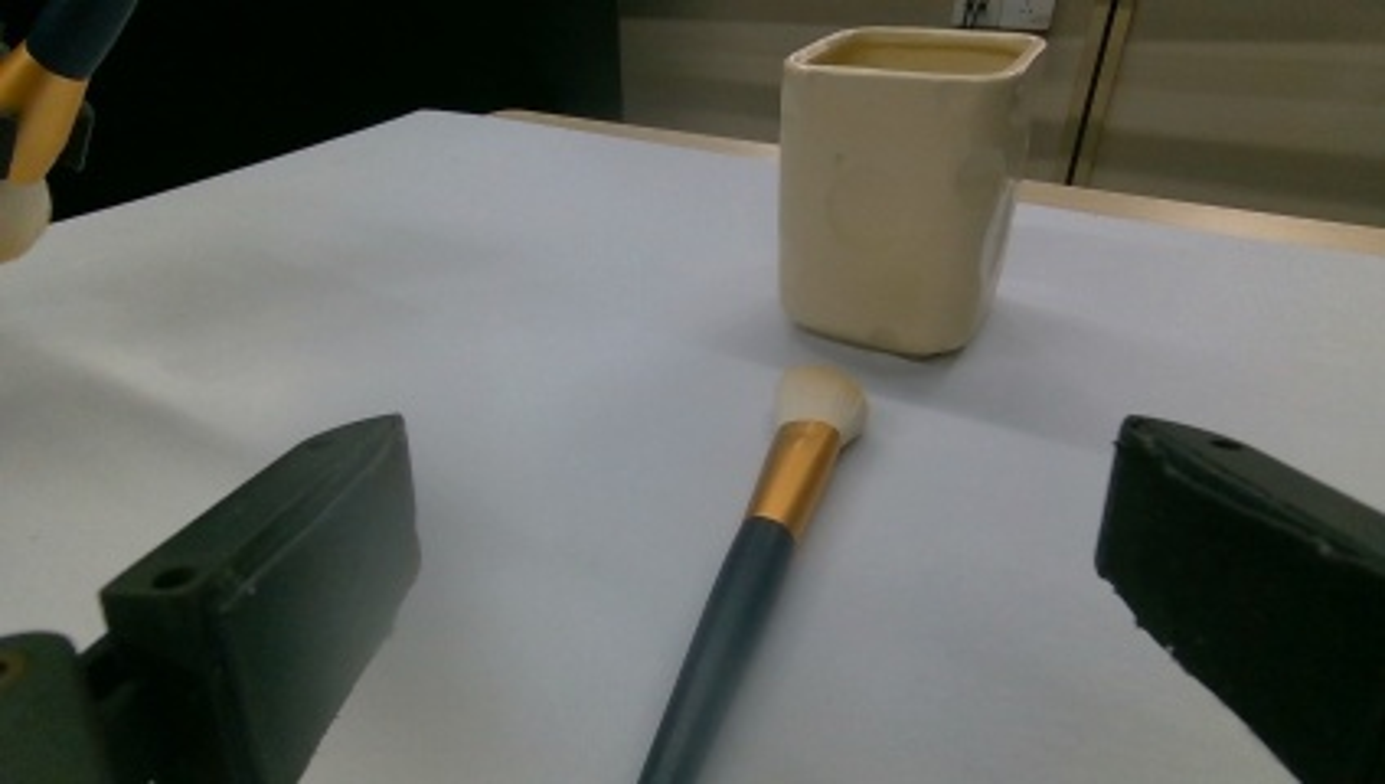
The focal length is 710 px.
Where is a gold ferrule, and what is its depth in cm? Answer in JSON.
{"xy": [795, 475], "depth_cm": 21.4}
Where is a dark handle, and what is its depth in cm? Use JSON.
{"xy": [762, 547], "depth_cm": 19.4}
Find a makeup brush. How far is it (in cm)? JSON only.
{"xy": [821, 413], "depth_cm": 23.5}
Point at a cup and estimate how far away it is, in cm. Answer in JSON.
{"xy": [903, 99], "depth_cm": 22.9}
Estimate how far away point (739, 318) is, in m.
0.323
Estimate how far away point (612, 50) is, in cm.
141.4
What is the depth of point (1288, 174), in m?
1.201
